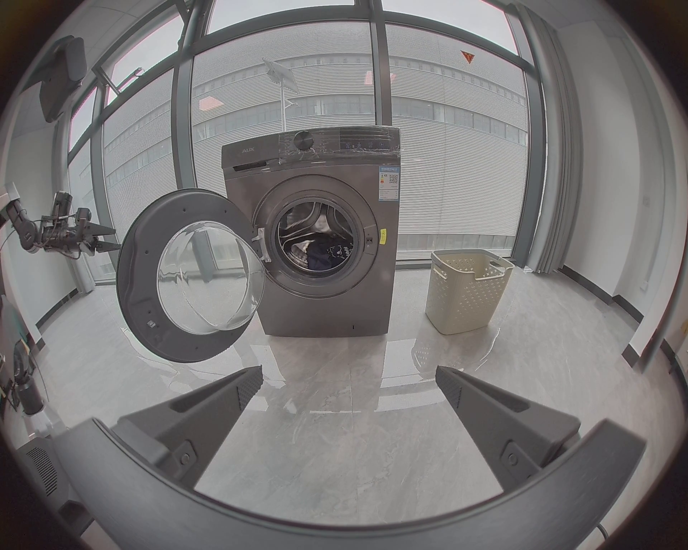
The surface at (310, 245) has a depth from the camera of 76.2 cm.
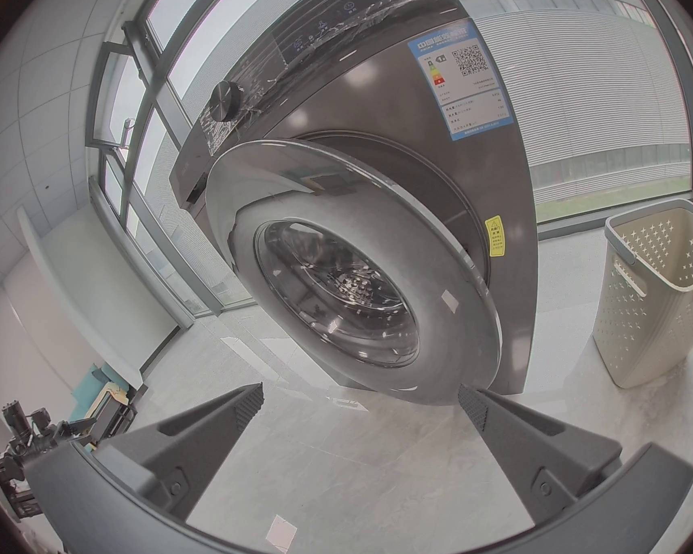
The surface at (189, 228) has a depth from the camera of 175.5 cm.
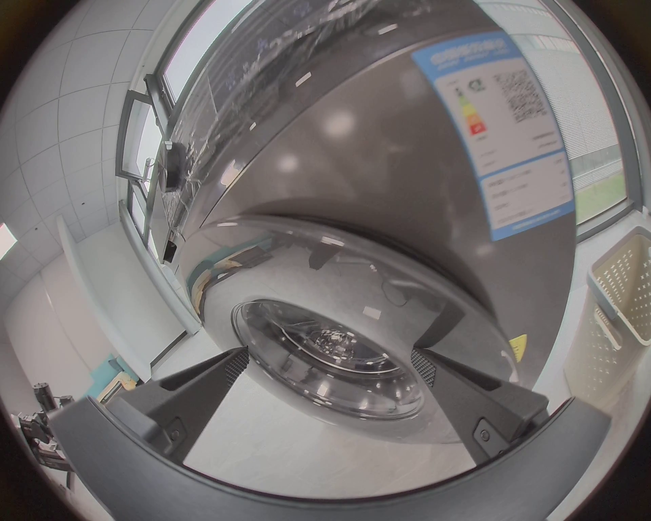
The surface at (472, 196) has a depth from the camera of 7.7 cm.
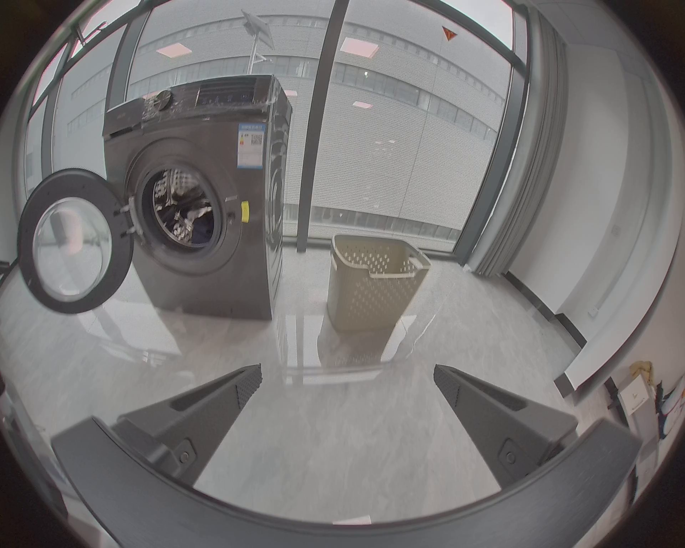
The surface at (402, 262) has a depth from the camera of 87.1 cm.
